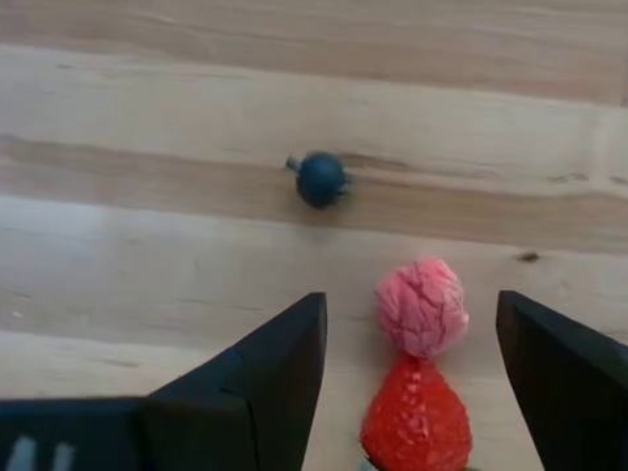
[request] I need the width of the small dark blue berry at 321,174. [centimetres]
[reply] About 1.4 cm.
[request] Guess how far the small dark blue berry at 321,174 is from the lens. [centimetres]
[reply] 12.0 cm, roughly.
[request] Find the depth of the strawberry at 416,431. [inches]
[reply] Roughly 4.5 in.
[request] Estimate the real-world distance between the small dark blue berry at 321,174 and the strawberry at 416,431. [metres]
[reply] The distance is about 0.075 m.
